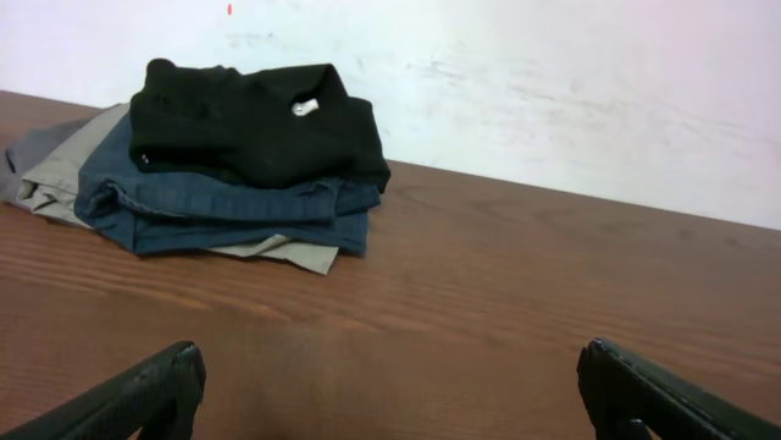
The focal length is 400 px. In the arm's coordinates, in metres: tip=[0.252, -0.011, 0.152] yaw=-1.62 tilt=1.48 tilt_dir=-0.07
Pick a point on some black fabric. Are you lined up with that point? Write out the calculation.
Black fabric: pixel (217, 127)
Going straight down, the gripper lands: below the image
Error right in the image ≈ -0.146 m
Error up in the image ≈ 0.277 m
Image right, in the arm's axes = (cos(yaw), sin(yaw)) = (cos(-1.62), sin(-1.62)) = (-0.049, -0.999)
Image up, in the arm's axes = (-sin(yaw), cos(yaw)) = (0.999, -0.049)
Move = error right × image right + error up × image up = -0.146 × (-0.049, -0.999) + 0.277 × (0.999, -0.049) = (0.284, 0.132) m
Target = tip + move = (0.252, -0.011) + (0.284, 0.132) = (0.536, 0.121) m
Length of the move = √(0.284² + 0.132²) = 0.313 m
Lined up (within 0.02 m)? 0.313 ≥ 0.02, so no
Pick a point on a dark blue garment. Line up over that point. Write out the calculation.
Dark blue garment: pixel (161, 212)
Going straight down, the gripper lands: below the image
Error right in the image ≈ -0.161 m
Error up in the image ≈ 0.201 m
Image right, in the arm's axes = (cos(yaw), sin(yaw)) = (cos(-1.62), sin(-1.62)) = (-0.049, -0.999)
Image up, in the arm's axes = (-sin(yaw), cos(yaw)) = (0.999, -0.049)
Move = error right × image right + error up × image up = -0.161 × (-0.049, -0.999) + 0.201 × (0.999, -0.049) = (0.209, 0.151) m
Target = tip + move = (0.252, -0.011) + (0.209, 0.151) = (0.461, 0.140) m
Length of the move = √(0.209² + 0.151²) = 0.258 m
Lined up before the move (within 0.02 m)? 0.258 ≥ 0.02, so no
